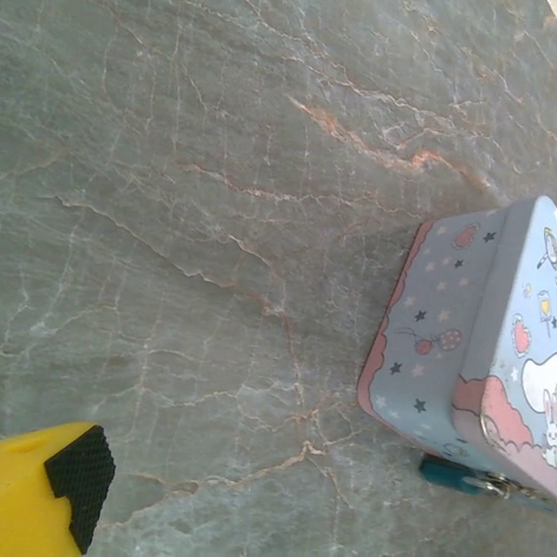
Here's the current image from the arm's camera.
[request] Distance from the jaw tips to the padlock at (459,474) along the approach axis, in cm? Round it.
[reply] Around 11 cm
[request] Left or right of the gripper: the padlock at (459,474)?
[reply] Right
